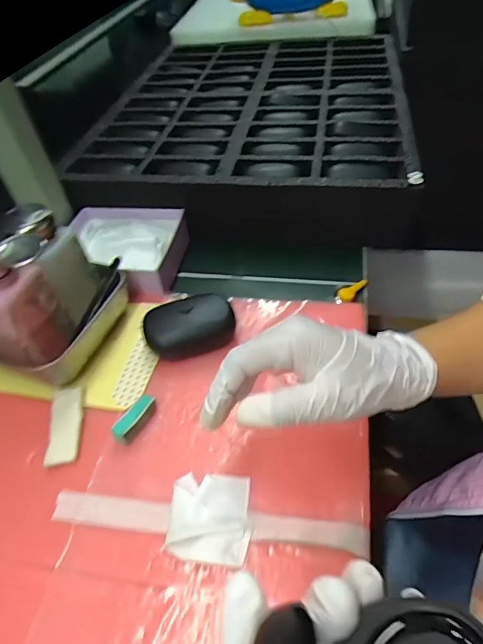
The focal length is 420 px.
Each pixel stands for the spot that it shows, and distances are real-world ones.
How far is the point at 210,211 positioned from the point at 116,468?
30.5 cm

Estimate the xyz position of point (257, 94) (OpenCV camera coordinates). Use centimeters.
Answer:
(2.3, -33.5, 62.4)

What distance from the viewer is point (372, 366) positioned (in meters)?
0.253

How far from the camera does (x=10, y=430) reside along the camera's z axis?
1.183 feet

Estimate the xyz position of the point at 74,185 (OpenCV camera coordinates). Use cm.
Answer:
(-19.1, -15.6, 48.5)

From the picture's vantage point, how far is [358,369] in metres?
0.250

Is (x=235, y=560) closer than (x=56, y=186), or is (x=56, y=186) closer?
(x=235, y=560)

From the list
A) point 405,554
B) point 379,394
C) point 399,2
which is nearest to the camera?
point 379,394

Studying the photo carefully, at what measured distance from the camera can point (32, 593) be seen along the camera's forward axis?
0.906 ft

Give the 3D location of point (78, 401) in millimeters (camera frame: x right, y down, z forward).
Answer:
(-140, 68, 365)

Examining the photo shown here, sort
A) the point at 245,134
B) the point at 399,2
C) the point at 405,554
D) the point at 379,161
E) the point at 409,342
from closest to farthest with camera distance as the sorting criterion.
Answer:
the point at 409,342 < the point at 405,554 < the point at 379,161 < the point at 245,134 < the point at 399,2

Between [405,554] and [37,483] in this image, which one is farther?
[405,554]

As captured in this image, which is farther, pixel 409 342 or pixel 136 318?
pixel 136 318

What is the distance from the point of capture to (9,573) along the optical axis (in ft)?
0.938

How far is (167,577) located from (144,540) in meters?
0.030

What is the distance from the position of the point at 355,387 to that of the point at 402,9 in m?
0.837

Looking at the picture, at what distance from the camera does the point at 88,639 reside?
257mm

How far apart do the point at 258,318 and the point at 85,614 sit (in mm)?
268

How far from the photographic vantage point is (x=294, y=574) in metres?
0.269

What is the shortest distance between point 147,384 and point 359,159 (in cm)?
33.7

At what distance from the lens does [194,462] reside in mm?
326

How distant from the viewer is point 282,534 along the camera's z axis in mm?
286

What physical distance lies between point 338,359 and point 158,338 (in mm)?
180
